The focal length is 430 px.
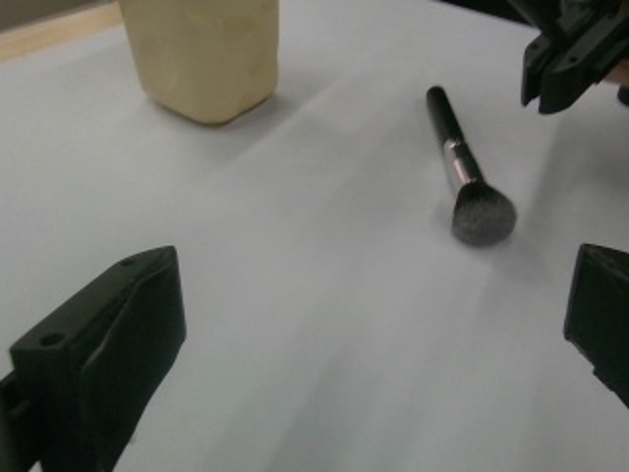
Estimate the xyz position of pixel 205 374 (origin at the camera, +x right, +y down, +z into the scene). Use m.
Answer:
(-0.046, 0.059, 0.182)

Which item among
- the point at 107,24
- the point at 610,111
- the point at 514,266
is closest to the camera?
the point at 514,266

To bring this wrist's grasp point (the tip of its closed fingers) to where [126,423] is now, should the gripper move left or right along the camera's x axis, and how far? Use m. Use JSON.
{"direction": "left", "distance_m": 0.045}

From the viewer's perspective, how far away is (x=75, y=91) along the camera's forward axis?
32.2 centimetres

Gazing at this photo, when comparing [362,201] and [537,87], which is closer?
[537,87]

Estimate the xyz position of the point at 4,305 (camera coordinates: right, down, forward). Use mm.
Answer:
(-141, 32, 199)

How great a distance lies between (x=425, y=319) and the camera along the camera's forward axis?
20.7 cm

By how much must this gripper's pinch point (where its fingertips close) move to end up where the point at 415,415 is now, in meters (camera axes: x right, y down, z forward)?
(0.028, 0.067, 0.062)

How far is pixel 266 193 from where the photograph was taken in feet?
0.86

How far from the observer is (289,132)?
1.006ft

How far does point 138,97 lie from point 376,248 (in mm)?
217

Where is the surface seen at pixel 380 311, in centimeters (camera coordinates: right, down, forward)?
(3.3, 3.7, 20.9)

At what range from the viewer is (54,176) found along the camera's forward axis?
0.850 feet

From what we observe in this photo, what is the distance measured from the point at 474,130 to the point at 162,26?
229 mm

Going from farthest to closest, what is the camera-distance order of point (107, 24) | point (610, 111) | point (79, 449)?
point (107, 24) → point (610, 111) → point (79, 449)

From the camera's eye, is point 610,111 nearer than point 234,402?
No

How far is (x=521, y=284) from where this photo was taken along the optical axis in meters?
0.23

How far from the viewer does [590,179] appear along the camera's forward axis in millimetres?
294

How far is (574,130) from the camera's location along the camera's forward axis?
33.7cm

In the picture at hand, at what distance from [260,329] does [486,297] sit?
11.6cm

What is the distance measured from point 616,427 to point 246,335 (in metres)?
0.17

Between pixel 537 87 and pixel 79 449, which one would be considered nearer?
pixel 79 449

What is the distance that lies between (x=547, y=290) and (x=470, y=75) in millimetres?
244

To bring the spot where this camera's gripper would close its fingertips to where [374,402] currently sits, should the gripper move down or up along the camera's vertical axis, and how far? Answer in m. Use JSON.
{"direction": "down", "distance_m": 0.062}

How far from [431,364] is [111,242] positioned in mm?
173

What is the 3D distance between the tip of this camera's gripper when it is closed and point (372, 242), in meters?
0.13

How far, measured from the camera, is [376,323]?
0.671 ft
